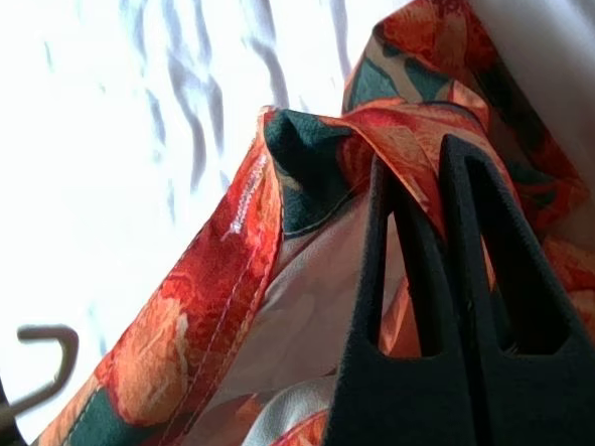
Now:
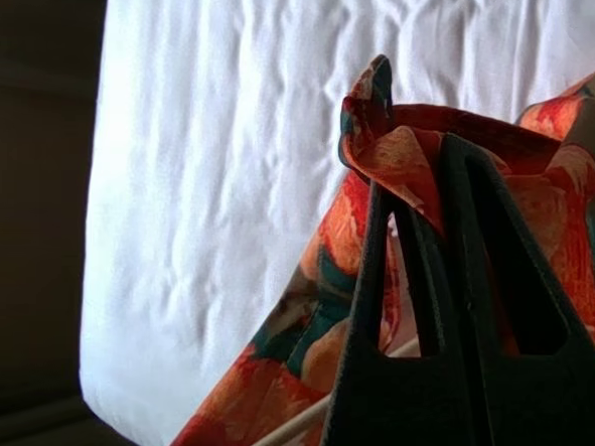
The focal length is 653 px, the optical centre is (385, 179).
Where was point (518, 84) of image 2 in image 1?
[336, 36]
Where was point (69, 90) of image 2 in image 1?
out of view
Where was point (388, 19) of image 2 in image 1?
out of view
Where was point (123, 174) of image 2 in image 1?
out of view
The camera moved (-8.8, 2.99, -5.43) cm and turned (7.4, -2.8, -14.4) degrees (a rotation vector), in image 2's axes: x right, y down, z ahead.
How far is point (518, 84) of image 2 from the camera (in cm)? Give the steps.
In image 1: (336, 36)
Lens distortion: small
Corrected for the turn = (336, 36) rotated by (-7.4, 2.8, 14.4) degrees = (394, 118)
Parallax in x = 394 - 518 = -124 px
Pixels from centre = 394 - 385 = 9 px
Depth = (focal length * move right - pixels from centre * move ahead) / parallax = (653 * (-8.8) - 9 * (-5.43)) / (-124) = (-5746.4 - (-48.87)) / (-124) = -5697.53 / (-124) = 45.9 cm
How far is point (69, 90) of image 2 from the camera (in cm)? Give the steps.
In image 1: out of view, so can't triangulate
Depth by eye ≈ 143.6 cm
